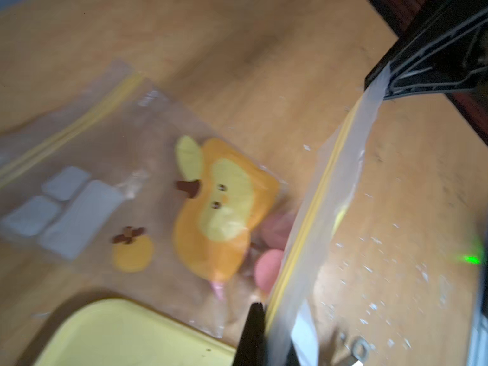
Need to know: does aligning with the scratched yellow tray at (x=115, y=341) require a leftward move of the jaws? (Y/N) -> Y.
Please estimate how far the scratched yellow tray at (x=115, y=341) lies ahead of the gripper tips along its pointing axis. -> 1.7 inches.
